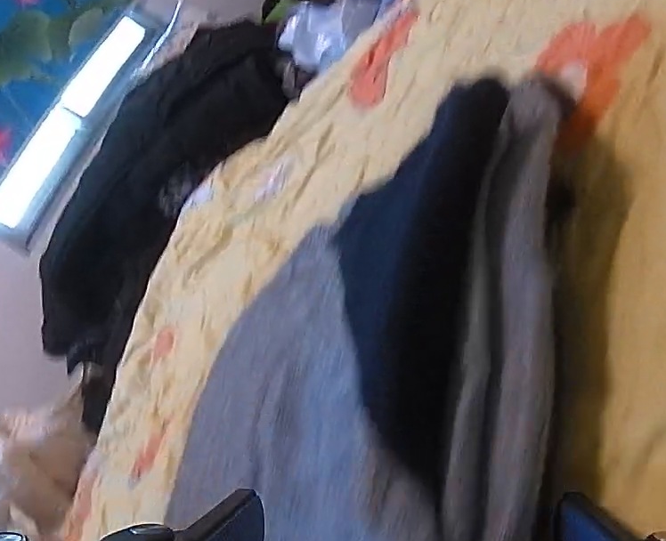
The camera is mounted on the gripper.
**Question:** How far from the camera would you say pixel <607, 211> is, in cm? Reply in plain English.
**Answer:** Looks like 20.3 centimetres.

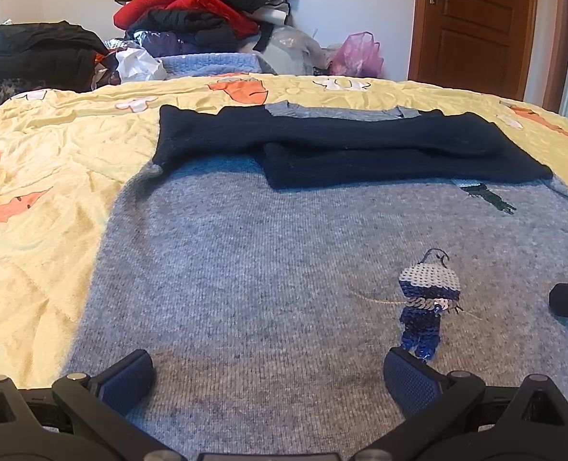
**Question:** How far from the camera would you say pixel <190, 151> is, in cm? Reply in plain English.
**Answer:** Looks like 28.0 centimetres.

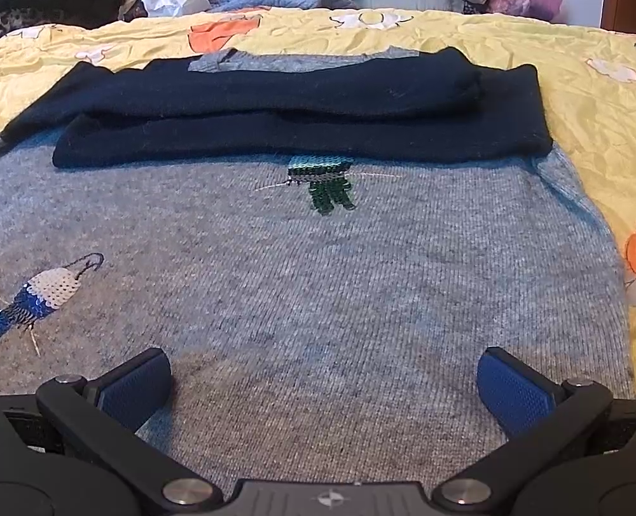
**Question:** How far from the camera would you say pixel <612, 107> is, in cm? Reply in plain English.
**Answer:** Looks like 30.9 centimetres.

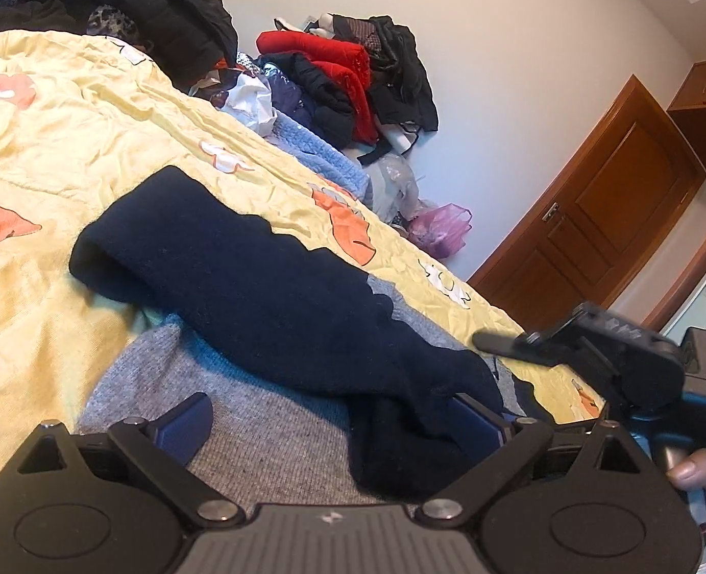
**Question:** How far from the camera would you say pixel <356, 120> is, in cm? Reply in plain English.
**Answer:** Looks like 157.4 centimetres.

